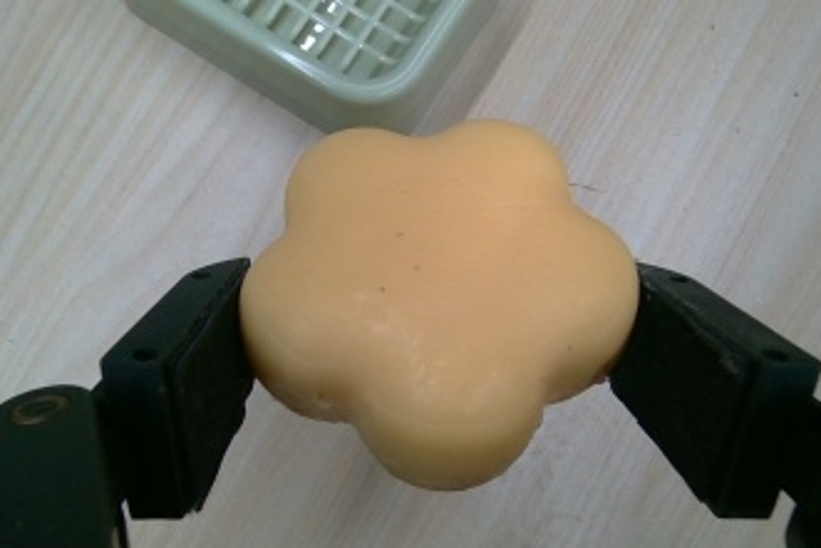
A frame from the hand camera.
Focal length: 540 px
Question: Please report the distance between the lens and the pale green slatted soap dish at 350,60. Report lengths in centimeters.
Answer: roughly 16.8 cm

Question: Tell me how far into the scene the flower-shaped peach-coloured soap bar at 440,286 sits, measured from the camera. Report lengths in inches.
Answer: roughly 3.1 in

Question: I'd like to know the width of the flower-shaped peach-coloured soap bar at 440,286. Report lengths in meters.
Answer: roughly 0.058 m

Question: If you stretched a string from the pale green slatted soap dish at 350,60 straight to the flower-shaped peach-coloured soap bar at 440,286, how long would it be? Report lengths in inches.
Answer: roughly 4.6 in

